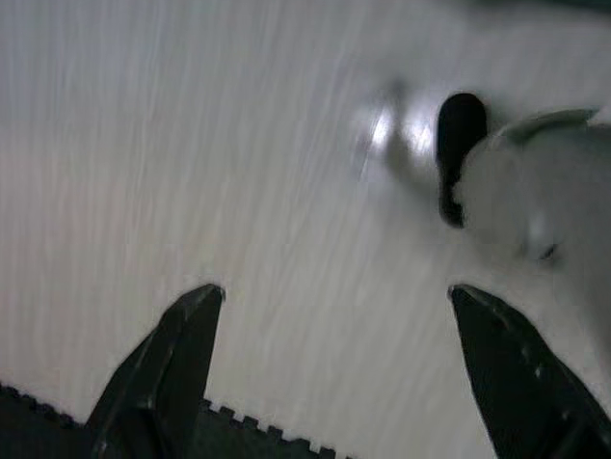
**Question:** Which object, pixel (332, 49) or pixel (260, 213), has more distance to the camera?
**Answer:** Pixel (260, 213)

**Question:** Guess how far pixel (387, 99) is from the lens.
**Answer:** 54.1cm

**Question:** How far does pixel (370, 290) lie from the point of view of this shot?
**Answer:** 63.1cm

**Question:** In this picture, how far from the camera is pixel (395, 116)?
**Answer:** 54.4cm

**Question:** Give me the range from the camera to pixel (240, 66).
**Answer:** 56.1cm

